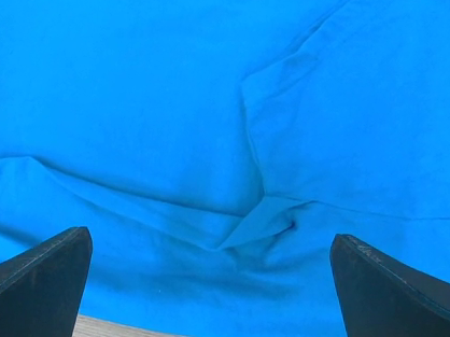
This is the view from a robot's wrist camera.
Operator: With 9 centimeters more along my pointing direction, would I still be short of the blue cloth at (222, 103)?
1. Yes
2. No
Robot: 1.
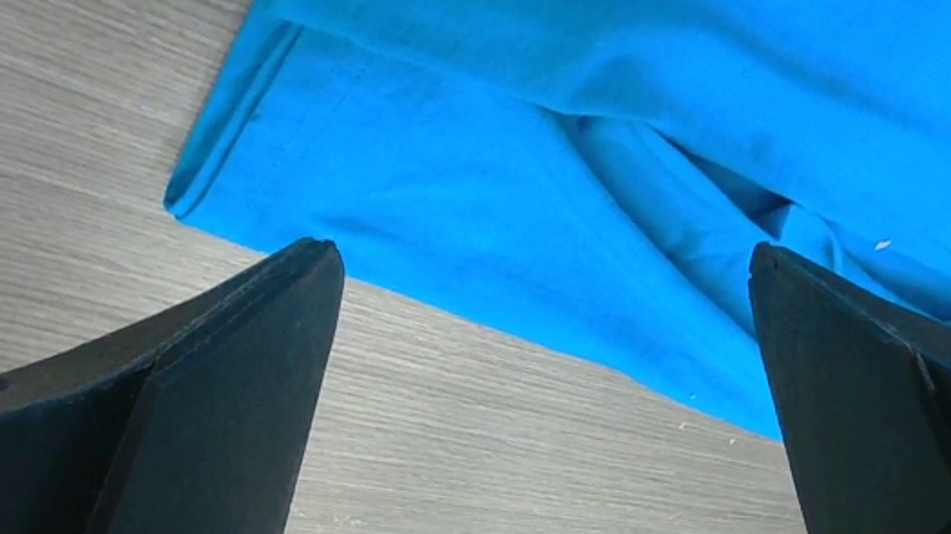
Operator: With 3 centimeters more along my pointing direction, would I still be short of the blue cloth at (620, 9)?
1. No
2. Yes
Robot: 2.
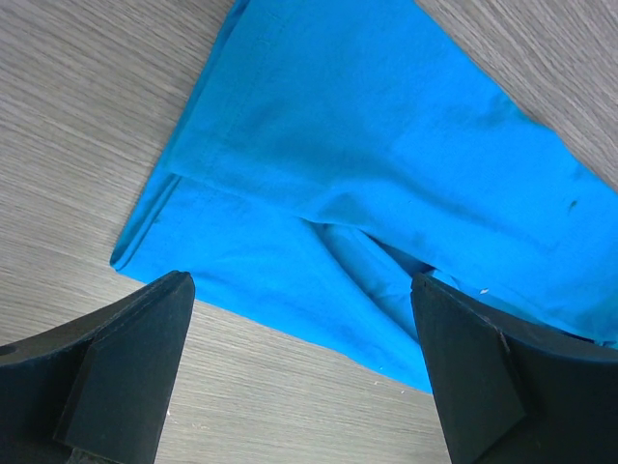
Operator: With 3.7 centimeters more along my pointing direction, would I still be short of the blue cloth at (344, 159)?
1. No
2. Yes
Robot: 2.
